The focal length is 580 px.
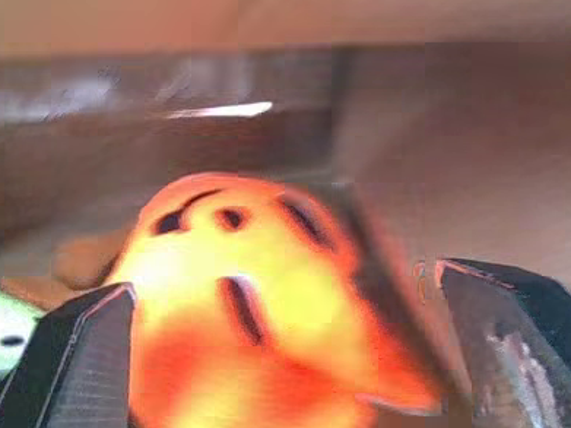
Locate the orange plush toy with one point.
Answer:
(253, 326)

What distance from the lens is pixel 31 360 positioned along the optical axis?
0.240ft

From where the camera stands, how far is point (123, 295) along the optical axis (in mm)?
102

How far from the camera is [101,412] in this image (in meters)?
0.080

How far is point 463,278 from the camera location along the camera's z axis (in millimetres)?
104

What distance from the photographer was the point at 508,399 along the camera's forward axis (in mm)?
85

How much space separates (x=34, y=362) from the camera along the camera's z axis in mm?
72

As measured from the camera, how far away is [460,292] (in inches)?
4.13

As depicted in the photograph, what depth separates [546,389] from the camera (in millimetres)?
75
